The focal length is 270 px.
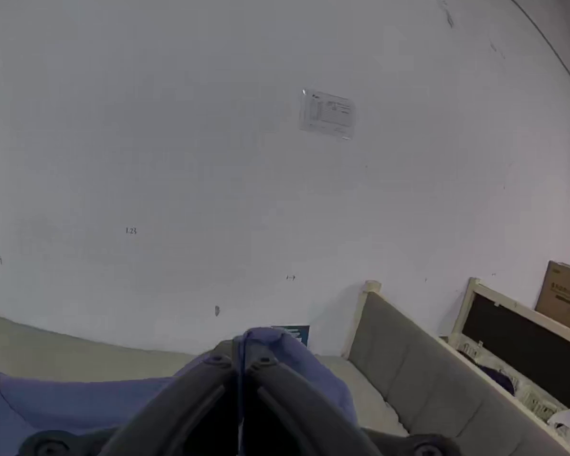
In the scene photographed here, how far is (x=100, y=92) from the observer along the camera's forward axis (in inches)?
28.31

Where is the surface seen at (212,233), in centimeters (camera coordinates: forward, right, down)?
(92.4, -25.4, 2.0)

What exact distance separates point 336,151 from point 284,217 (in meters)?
0.321

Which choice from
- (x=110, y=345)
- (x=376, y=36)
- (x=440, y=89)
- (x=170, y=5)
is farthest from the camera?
(x=440, y=89)

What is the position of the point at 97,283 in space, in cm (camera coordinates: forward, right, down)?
(83.1, -69.2, 21.5)

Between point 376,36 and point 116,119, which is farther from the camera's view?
point 376,36

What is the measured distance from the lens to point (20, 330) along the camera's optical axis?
27.16 inches

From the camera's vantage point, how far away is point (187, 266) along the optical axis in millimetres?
919

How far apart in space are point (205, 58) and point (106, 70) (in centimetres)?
36.7

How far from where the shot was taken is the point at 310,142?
0.963 m

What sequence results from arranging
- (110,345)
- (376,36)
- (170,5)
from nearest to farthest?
(170,5) → (110,345) → (376,36)

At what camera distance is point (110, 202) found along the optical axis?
803mm

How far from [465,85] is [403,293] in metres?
1.125

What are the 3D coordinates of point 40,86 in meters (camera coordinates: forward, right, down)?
(0.631, -0.893, -0.542)

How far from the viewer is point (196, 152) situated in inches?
33.83

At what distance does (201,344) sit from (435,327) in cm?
126.0

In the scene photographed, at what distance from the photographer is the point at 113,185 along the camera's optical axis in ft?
2.612

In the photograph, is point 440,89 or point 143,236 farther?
point 440,89

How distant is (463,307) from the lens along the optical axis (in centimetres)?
140.8

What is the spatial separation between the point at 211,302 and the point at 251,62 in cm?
89.3

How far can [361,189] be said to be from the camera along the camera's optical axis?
3.454 ft

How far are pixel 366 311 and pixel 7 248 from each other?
58.92 inches
